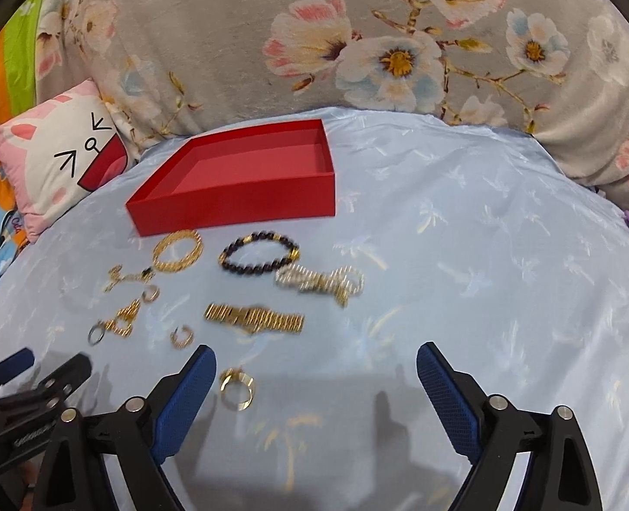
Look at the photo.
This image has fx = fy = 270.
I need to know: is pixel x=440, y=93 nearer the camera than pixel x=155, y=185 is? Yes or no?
no
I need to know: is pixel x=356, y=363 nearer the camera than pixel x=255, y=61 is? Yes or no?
yes
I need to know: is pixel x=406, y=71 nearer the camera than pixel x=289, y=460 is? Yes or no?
no
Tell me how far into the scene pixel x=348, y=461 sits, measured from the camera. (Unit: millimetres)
108 millimetres
